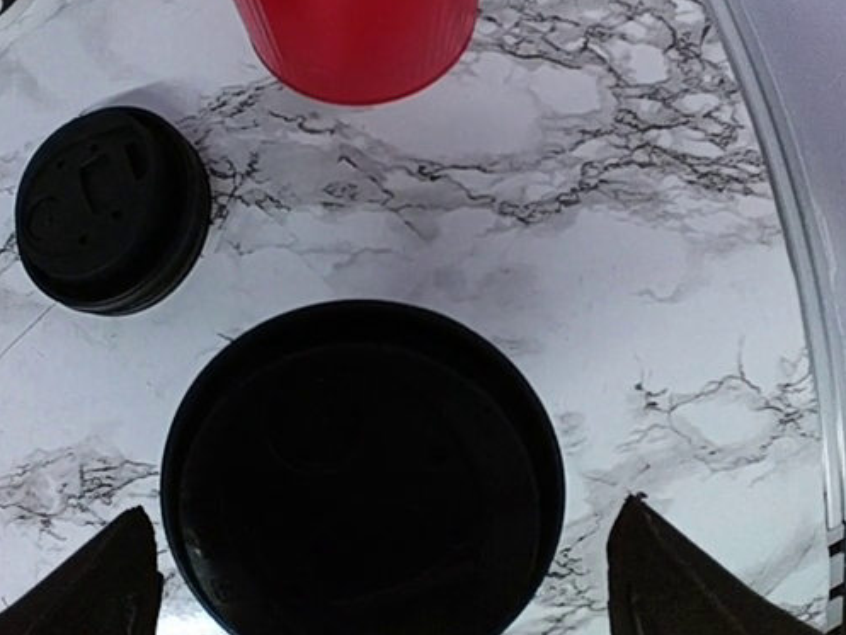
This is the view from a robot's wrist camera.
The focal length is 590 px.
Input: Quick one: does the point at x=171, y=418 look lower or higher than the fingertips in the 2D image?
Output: The point at x=171, y=418 is higher in the 2D image.
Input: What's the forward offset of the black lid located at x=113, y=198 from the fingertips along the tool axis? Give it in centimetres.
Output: 13.9 centimetres forward.
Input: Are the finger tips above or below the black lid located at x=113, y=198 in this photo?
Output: In the photo, the finger tips are below the black lid located at x=113, y=198.
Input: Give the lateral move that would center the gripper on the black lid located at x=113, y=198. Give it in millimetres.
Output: Just about 103 millimetres to the left.
